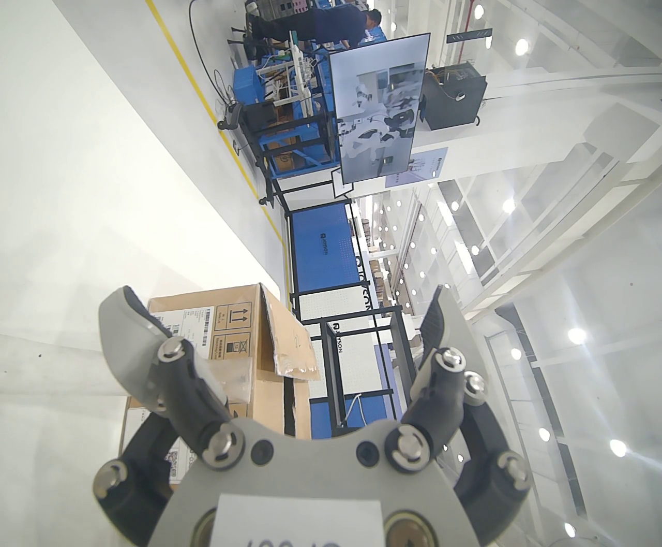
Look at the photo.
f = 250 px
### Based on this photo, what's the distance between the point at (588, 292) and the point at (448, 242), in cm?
244.9 centimetres

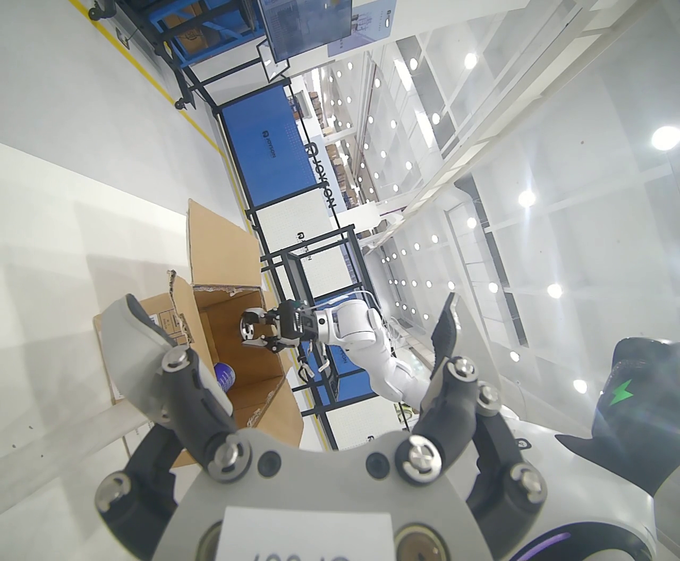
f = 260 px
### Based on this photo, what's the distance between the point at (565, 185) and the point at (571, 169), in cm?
24.0 centimetres

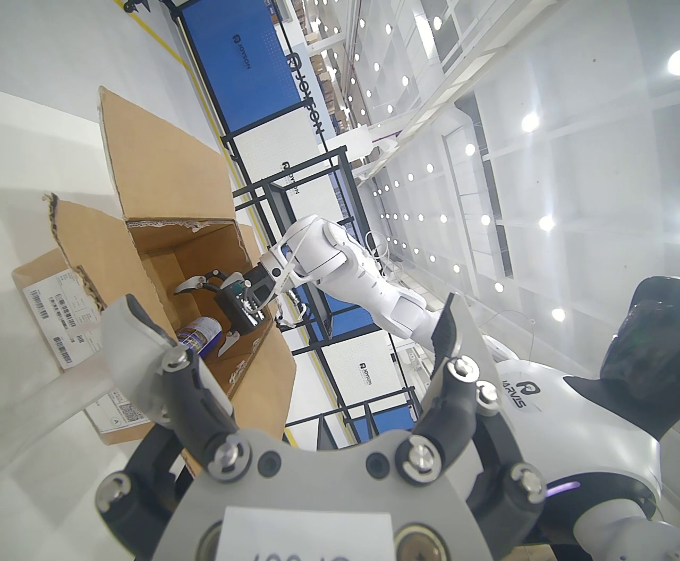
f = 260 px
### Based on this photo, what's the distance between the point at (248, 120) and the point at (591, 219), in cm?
493.6 centimetres

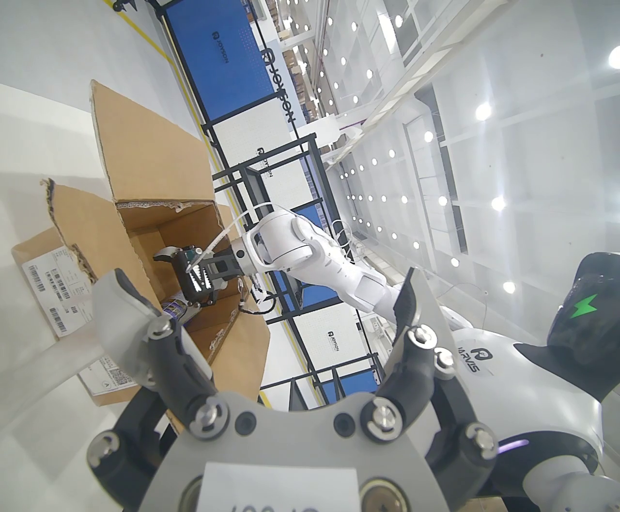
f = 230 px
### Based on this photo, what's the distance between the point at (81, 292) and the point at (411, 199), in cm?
638.5 centimetres

